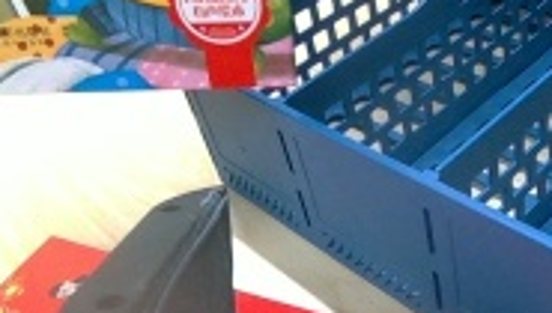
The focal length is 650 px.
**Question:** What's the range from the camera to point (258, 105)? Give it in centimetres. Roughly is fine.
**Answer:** Somewhere near 28 centimeters.

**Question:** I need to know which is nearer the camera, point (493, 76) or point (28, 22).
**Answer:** Point (28, 22), it seems.

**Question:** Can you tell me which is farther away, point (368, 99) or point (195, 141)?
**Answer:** The more distant is point (195, 141).

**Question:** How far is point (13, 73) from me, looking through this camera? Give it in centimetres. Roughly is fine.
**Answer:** It's about 27 centimeters away.

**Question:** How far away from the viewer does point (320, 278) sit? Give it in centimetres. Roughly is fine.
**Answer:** I'd estimate 31 centimeters.

